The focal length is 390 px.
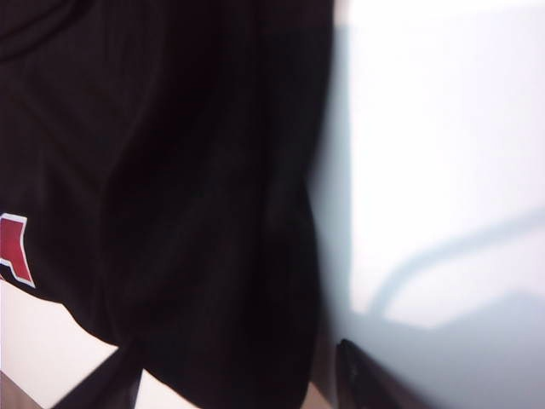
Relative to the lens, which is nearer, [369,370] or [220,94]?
[369,370]

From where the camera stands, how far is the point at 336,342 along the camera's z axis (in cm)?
11.1

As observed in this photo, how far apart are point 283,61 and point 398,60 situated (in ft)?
0.101

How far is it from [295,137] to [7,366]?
1.053 ft

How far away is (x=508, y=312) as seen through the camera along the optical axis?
0.275 ft

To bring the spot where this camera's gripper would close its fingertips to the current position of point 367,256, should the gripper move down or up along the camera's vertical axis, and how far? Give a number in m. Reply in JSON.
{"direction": "up", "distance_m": 0.023}

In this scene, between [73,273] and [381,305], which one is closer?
[381,305]

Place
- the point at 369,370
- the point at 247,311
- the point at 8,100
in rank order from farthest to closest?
the point at 8,100 > the point at 247,311 > the point at 369,370

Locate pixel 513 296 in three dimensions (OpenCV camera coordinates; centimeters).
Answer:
(5.0, 2.0, 8.3)

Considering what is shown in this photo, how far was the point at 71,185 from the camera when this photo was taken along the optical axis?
0.179m

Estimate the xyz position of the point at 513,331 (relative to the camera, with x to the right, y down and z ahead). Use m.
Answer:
(0.051, 0.027, 0.084)

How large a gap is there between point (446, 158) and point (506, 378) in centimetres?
5.0

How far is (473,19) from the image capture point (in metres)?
0.081

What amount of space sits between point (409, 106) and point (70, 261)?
0.149 m

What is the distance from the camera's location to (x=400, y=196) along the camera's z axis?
0.314ft

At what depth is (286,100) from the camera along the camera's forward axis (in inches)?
4.19

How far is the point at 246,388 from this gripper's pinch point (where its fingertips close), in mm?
24

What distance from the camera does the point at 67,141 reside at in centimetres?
17.9

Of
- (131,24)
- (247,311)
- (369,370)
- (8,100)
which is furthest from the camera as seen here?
(8,100)

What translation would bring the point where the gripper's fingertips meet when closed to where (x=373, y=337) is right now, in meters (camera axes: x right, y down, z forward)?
(0.035, -0.001, 0.008)

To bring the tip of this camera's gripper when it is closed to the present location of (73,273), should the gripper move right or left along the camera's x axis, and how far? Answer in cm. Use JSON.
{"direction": "left", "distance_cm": 7.7}

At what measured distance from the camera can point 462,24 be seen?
0.272ft

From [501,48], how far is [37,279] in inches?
7.47

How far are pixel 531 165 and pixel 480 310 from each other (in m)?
0.033

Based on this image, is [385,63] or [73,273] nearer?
[385,63]

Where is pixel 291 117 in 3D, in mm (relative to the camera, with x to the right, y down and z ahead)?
(4, -24, 106)

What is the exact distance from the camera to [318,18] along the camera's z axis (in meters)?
0.100
